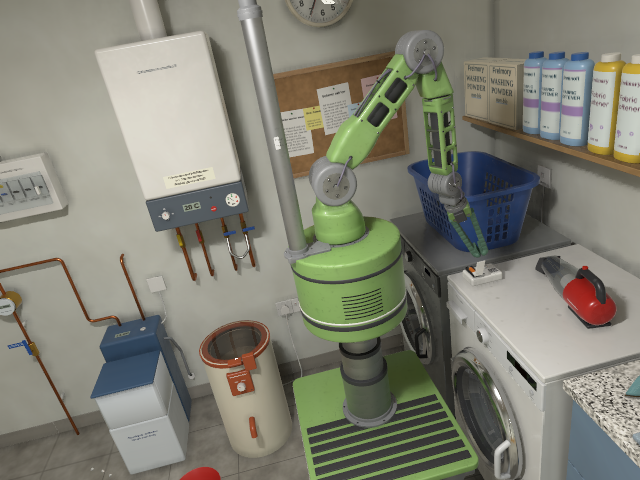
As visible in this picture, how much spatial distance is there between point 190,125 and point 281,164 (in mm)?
742

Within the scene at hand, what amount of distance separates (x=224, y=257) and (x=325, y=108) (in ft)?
2.903

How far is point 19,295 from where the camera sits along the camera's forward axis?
7.154 feet

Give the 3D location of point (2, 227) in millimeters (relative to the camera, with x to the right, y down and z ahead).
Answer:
(-1433, -56, 2070)

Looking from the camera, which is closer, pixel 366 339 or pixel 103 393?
pixel 366 339

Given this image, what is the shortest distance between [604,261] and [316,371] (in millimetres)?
1599

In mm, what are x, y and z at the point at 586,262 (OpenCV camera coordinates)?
(974, 82, 1677)

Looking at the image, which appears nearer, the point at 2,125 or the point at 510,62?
the point at 510,62

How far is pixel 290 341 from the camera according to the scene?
258.7 centimetres

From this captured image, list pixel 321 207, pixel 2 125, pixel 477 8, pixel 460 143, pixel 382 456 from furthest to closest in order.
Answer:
pixel 460 143 → pixel 477 8 → pixel 2 125 → pixel 382 456 → pixel 321 207

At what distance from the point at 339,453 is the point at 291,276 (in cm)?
107.9

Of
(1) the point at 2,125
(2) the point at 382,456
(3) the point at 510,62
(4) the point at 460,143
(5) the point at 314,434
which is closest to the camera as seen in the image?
(2) the point at 382,456

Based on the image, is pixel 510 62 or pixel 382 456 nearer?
pixel 382 456

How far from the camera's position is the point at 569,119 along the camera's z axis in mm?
1460

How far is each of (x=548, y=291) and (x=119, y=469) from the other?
2114mm

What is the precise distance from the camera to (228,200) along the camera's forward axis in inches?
75.81

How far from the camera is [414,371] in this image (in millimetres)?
1790

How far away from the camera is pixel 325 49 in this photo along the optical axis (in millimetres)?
2024

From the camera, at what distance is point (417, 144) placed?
7.449ft

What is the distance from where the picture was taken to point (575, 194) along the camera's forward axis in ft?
5.985

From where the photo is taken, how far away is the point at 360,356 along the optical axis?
1481 millimetres

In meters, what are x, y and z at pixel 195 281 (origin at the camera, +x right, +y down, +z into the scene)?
(-0.636, 0.212, 2.342)

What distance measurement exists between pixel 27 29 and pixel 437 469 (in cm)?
218.0
